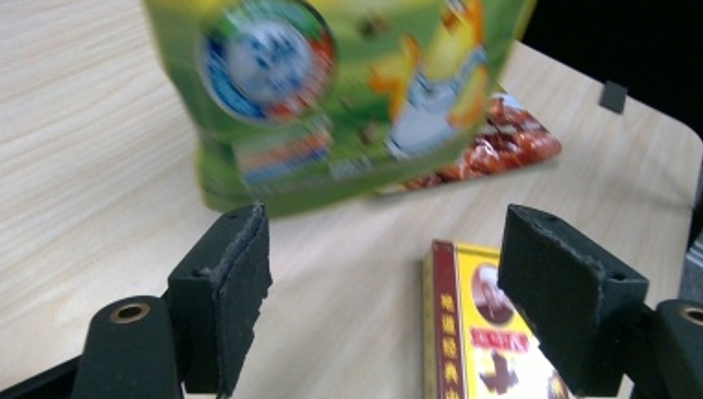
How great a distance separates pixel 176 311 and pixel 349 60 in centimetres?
11.0

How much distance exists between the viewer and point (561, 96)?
355mm

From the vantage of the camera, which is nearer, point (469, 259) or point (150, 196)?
point (469, 259)

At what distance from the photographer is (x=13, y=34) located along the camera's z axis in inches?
11.55

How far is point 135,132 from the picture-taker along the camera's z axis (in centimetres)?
25.4

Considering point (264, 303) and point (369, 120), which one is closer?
point (369, 120)

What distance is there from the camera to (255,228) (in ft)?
0.297

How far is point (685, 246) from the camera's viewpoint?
26.8 centimetres

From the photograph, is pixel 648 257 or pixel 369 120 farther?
pixel 648 257

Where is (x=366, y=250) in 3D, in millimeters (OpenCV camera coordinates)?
(8, 29, 227)

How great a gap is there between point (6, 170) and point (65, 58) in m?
0.107

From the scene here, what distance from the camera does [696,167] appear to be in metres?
0.325

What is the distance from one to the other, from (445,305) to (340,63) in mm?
117

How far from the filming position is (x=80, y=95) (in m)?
0.266

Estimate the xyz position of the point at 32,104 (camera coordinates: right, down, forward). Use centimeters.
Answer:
(-20.4, -6.1, 25.5)

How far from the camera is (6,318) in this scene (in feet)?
0.577

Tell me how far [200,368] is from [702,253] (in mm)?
1475

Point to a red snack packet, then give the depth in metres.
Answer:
[499, 146], 0.288 metres
